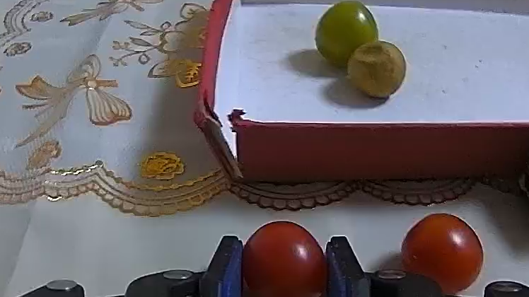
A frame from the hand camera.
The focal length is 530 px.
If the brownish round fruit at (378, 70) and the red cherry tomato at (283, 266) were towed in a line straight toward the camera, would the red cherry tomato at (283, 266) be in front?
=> yes
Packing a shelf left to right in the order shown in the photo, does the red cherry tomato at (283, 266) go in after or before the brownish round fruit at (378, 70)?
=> before
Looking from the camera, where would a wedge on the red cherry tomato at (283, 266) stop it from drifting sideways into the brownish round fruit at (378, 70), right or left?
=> right
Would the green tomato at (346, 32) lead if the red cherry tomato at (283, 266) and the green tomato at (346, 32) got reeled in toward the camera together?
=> no
